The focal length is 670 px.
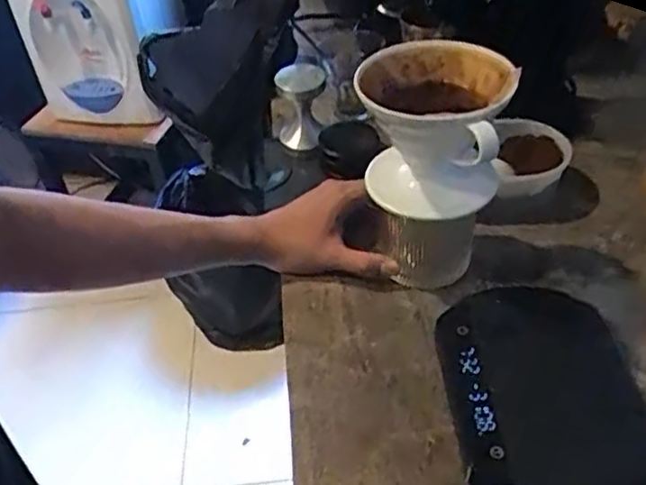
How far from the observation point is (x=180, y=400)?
4.843 ft

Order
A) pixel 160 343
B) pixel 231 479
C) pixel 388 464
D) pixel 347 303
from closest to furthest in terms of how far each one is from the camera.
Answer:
pixel 388 464 < pixel 347 303 < pixel 231 479 < pixel 160 343

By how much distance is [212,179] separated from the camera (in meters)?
1.560

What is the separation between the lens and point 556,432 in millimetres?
502

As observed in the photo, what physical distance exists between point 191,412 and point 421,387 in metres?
1.071

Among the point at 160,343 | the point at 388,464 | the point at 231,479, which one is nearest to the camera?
the point at 388,464

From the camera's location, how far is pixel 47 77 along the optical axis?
1615 mm

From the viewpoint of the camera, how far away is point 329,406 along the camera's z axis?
0.485 meters

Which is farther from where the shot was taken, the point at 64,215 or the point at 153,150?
the point at 153,150

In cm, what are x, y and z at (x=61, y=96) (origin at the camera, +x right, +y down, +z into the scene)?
(-62.4, -35.0, 161.1)

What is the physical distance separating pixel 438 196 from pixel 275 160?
0.297m

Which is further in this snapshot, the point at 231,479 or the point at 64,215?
the point at 231,479

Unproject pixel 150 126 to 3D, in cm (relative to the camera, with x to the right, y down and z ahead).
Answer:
(-40.7, -27.2, 158.6)

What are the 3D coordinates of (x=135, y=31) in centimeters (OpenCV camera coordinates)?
(-42.2, -47.6, 151.9)

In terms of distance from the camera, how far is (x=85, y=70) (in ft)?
5.200

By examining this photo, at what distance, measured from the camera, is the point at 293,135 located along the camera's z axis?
70.5 centimetres

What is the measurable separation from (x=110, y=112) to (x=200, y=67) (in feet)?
2.788

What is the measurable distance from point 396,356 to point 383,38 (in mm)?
367

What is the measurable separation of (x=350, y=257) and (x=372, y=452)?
0.582ft

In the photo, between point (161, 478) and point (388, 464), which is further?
point (161, 478)

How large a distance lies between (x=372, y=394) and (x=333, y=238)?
5.81 inches

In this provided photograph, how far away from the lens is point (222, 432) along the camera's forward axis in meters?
1.445

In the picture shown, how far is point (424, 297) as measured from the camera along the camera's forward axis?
1.837 feet
